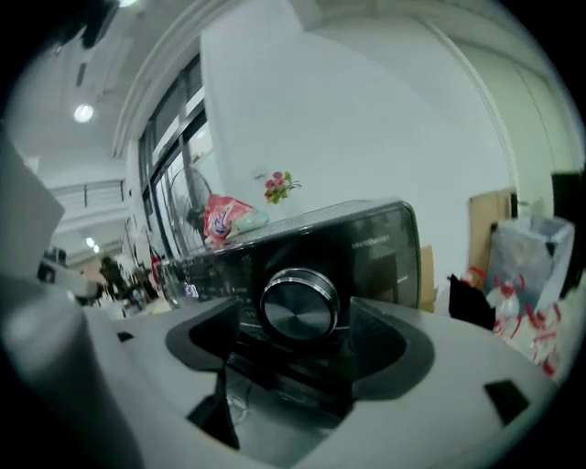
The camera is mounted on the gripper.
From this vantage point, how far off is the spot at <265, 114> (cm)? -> 81.1
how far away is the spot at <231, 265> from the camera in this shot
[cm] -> 13.5
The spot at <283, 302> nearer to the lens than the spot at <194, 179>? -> yes
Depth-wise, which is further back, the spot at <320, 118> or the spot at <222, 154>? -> spot at <222, 154>
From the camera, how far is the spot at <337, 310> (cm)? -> 9.2
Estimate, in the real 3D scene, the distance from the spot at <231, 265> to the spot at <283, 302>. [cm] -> 7.0
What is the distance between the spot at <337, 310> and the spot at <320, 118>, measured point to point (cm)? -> 99.3
